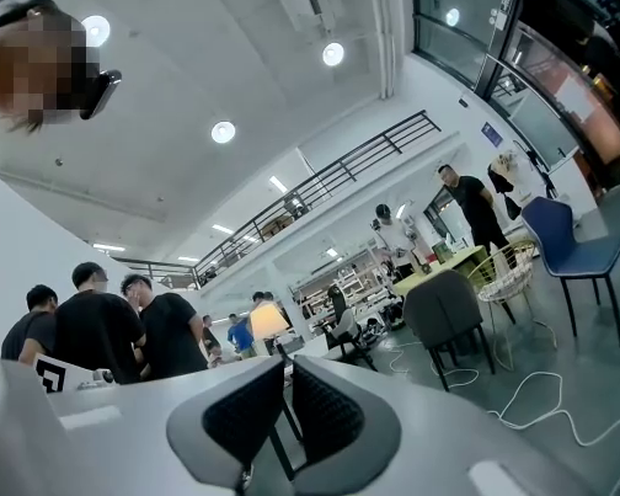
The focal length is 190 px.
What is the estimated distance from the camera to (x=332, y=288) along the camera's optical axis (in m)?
2.596

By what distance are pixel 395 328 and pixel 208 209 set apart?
20.112ft

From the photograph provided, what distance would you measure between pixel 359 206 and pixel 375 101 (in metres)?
3.227

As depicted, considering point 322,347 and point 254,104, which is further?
point 254,104

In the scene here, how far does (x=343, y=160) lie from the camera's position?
4.275m

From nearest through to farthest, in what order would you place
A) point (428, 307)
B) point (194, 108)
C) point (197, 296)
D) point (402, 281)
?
1. point (428, 307)
2. point (402, 281)
3. point (194, 108)
4. point (197, 296)

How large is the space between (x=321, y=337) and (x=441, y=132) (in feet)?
15.846

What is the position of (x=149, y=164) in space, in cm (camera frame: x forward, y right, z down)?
(358.9, -400.8, -225.8)

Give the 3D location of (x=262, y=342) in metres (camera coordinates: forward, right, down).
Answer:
(1.361, -0.377, 0.769)

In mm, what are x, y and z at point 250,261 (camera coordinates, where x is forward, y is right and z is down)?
(4289, -1424, 314)

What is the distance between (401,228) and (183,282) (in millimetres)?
5638

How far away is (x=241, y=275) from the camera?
172.25 inches

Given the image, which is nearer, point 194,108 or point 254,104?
point 194,108

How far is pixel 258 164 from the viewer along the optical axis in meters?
5.088

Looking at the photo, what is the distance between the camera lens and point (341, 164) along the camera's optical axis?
4.261m

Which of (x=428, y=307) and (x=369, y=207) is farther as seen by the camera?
(x=369, y=207)

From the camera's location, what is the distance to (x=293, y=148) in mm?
5015

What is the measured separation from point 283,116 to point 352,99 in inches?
78.91

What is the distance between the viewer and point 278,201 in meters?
4.590

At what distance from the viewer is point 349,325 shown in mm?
1826

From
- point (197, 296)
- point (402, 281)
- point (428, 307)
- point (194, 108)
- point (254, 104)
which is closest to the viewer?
point (428, 307)

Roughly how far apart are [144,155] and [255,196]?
3.655 m

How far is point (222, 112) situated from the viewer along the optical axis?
11.810 feet
